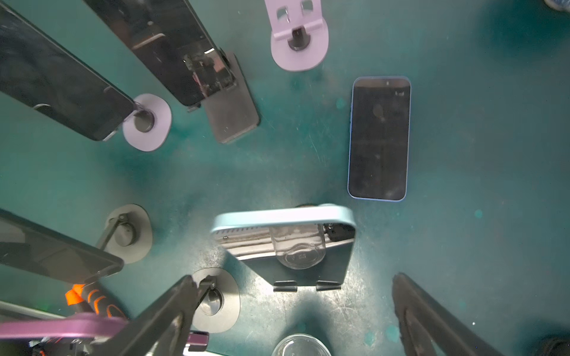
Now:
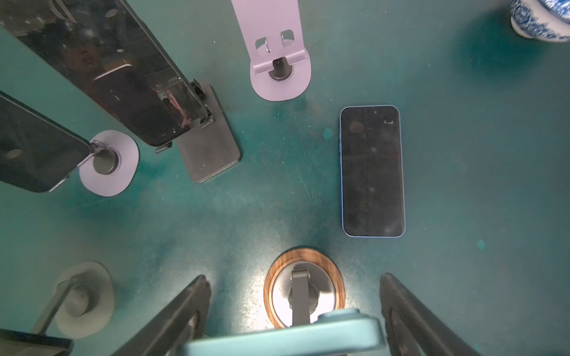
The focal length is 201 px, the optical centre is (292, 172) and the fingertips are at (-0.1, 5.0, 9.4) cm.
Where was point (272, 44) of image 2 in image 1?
[292, 13]
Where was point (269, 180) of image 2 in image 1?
[283, 144]
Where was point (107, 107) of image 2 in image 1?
[151, 66]
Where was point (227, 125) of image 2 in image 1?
[248, 92]
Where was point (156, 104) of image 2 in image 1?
[187, 69]
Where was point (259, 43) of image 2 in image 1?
[280, 13]
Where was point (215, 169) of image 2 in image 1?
[236, 132]
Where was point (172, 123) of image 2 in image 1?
[201, 86]
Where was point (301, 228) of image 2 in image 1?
[310, 188]
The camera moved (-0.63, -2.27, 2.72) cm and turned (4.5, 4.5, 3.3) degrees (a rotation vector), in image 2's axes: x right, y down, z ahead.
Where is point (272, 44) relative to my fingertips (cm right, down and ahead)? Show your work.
Match in image 1: (292, 13)
Lens distortion: small
Without the rotation = (292, 13) rotated by (-4.5, -4.5, -3.3) degrees = (268, 37)
Parallax in y = 37 - 44 = -7 px, too small to triangulate
Estimated depth: about 20.5 cm
Right of the camera: about -2.1 cm
Down from the camera: about -12.3 cm
From the fingertips = (right, down, depth) - fingertips = (-2.1, -12.3, 20.5) - (-0.1, 5.0, 9.4) = (-2.0, -17.3, 11.1) cm
Is that point where the fingertips would close? no
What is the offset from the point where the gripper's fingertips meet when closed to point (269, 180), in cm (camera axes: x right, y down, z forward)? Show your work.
Match in image 1: (283, 144)
Lens distortion: small, but non-square pixels can throw off triangulation
Estimated depth: about 25.4 cm
Right of the camera = (x - centre x) * depth / focal length = (269 - 292) * 25.4 / 201 = -2.9 cm
Down from the camera = (y - centre y) * depth / focal length = (180 - 172) * 25.4 / 201 = 1.0 cm
From the fingertips = (right, down, depth) - fingertips = (-2.9, 1.0, 25.4) - (-0.1, 5.0, 9.4) = (-2.8, -4.0, 16.0) cm
Is that point where the fingertips would close? no
